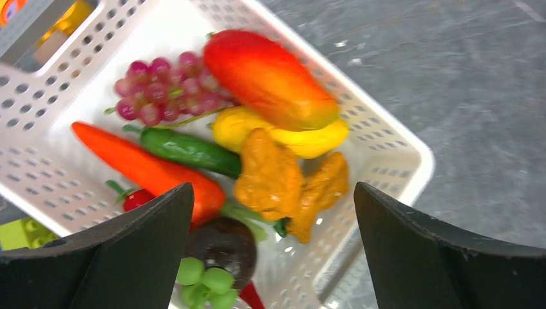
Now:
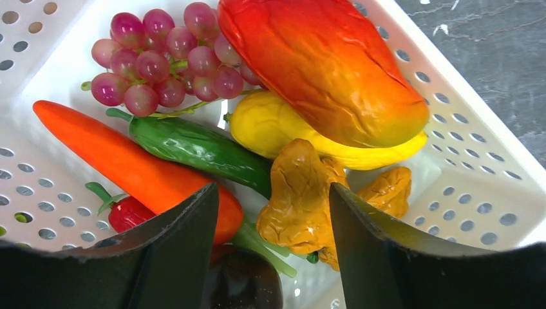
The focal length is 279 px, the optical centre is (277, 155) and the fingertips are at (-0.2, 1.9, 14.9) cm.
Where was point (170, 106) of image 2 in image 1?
[170, 120]
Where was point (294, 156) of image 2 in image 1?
[256, 138]
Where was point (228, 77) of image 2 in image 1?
[210, 96]
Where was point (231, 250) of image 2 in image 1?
[216, 218]
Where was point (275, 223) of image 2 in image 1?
[247, 187]
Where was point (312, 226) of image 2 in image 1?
[275, 194]
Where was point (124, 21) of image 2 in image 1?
[137, 66]
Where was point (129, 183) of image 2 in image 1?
[139, 177]
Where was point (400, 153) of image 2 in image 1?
[332, 140]
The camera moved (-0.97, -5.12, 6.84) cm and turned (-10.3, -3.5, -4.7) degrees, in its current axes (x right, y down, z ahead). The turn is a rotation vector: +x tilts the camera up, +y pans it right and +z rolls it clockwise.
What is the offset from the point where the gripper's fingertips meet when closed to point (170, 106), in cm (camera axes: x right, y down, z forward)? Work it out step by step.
In image 1: (170, 120)
Lens distortion: small
With the camera's turn undone = (170, 120) rotated by (10.3, 3.5, 4.7) degrees = (190, 60)
Shift in y = 60 - 106 = -46 px
Pixels from centre = 60 - 155 = -95 px
Depth = (focal length * move down - pixels from centre * move ahead) / shift = (279 * (-5.12) - (-95) * 6.84) / (-46) = (-1428.48 - (-649.8)) / (-46) = -778.68 / (-46) = 16.9 cm
Right of the camera = (x - centre x) * depth / focal length = (170 - 277) * 16.9 / 279 = -6.5 cm
Down from the camera = (y - centre y) * depth / focal length = (106 - 155) * 16.9 / 279 = -3.0 cm
From the fingertips = (right, down, depth) - fingertips = (-6.5, -3.0, 16.9) - (-0.2, 1.9, 14.9) = (-6.3, -4.9, 2.0) cm
Between the fingers? no
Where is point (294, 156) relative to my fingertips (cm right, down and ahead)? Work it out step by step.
In image 1: (256, 138)
Lens distortion: small
With the camera's turn undone = (256, 138) rotated by (10.3, 3.5, 4.7) degrees = (276, 86)
Shift in y = 86 - 156 = -70 px
Pixels from centre = 86 - 155 = -69 px
Depth = (focal length * move down - pixels from centre * move ahead) / shift = (279 * (-5.12) - (-69) * 6.84) / (-70) = (-1428.48 - (-471.96)) / (-70) = -956.52 / (-70) = 13.7 cm
Right of the camera = (x - centre x) * depth / focal length = (294 - 277) * 13.7 / 279 = 0.8 cm
Down from the camera = (y - centre y) * depth / focal length = (156 - 155) * 13.7 / 279 = 0.0 cm
From the fingertips = (right, down, depth) - fingertips = (0.8, 0.0, 13.7) - (-0.2, 1.9, 14.9) = (1.0, -1.9, -1.2) cm
Between the fingers? no
